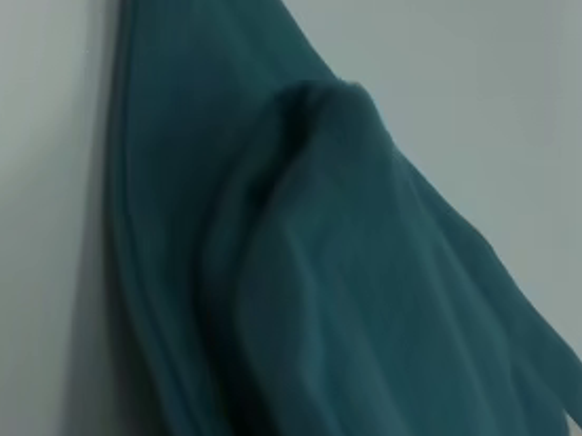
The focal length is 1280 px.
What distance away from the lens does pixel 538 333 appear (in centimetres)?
44.2

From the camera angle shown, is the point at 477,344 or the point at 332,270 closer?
the point at 332,270

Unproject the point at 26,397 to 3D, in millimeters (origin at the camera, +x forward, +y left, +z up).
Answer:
(203, 42, -29)

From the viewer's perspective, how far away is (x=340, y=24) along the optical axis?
38.6 cm

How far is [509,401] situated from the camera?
38.7 cm

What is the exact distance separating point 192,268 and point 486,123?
24.3 cm

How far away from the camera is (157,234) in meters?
0.253

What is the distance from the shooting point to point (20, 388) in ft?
0.666

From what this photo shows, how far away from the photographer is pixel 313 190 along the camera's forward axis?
30.9cm

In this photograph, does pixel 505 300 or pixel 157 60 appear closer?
pixel 157 60

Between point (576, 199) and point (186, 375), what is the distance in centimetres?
34.8

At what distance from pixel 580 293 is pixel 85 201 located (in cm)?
31.6

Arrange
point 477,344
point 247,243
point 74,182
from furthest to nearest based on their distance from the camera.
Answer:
point 477,344 > point 247,243 > point 74,182

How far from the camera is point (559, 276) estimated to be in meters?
0.494

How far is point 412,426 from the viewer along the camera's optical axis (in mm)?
311

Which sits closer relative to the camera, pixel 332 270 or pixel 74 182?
pixel 74 182

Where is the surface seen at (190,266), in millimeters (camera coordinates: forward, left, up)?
(261, 20, -10)

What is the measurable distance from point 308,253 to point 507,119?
23.4 centimetres

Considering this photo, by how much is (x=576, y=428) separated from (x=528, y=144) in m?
0.132

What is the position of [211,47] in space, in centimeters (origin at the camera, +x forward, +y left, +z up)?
(30.5, 1.9, 4.1)

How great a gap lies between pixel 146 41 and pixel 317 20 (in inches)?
4.00

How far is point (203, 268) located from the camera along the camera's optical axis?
261 millimetres

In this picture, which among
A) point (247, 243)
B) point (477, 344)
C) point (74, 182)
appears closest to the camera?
point (74, 182)
